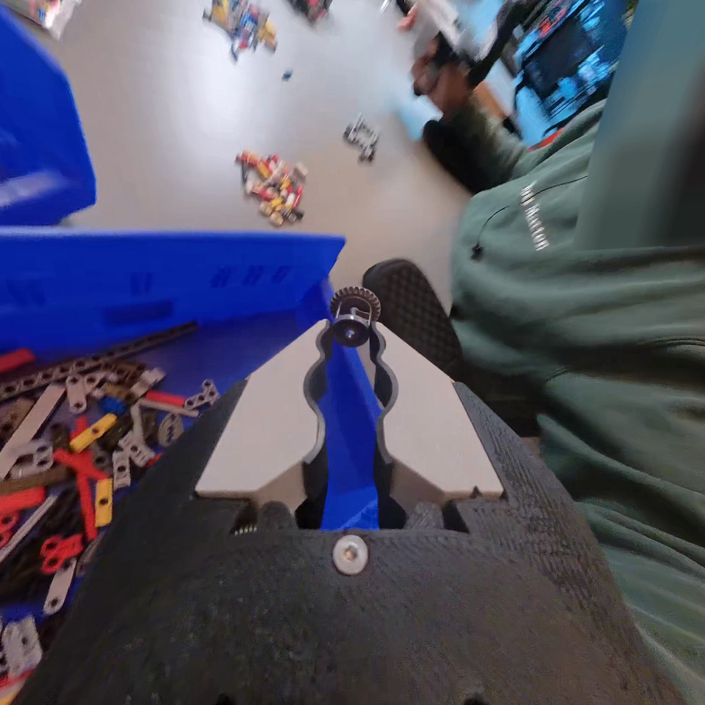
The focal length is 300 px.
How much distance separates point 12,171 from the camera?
19.1cm

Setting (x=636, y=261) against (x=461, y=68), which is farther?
(x=461, y=68)

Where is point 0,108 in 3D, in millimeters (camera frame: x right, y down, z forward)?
(-199, -138, 167)

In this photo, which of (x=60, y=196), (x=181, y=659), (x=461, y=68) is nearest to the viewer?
(x=181, y=659)

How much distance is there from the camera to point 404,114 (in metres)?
0.582

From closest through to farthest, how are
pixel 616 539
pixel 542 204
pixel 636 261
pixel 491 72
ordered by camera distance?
pixel 616 539
pixel 636 261
pixel 542 204
pixel 491 72

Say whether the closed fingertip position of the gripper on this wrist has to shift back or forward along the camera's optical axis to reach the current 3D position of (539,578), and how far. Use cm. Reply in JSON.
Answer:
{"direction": "back", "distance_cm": 10.5}

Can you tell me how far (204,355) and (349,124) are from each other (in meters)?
0.439

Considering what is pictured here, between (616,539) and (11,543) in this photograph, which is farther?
(616,539)

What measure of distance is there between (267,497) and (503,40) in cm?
74.5

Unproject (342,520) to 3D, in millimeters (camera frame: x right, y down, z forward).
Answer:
(-8, 129, 227)

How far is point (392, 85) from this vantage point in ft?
1.934

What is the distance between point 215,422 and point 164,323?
0.180 m

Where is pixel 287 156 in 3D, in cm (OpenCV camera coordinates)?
(-8.0, -24.2, 36.4)

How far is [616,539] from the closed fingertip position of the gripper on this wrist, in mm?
296

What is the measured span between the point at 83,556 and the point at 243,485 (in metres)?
0.185

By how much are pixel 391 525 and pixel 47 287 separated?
238 millimetres

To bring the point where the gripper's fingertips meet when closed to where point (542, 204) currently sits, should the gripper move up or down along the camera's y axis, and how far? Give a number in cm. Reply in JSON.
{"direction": "up", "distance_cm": 18.8}

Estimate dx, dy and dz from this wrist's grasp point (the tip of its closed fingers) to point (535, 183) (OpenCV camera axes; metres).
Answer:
(0.267, -0.232, 0.278)

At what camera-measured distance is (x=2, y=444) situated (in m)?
0.165

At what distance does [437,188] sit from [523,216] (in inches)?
8.43

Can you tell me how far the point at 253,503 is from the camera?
63 millimetres

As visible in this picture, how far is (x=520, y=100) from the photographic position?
11.907ft

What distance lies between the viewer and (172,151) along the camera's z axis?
0.912 feet

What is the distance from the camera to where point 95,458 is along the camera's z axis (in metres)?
0.179

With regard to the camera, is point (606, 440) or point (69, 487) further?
point (606, 440)

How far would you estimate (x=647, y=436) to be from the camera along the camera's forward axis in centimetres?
26.0
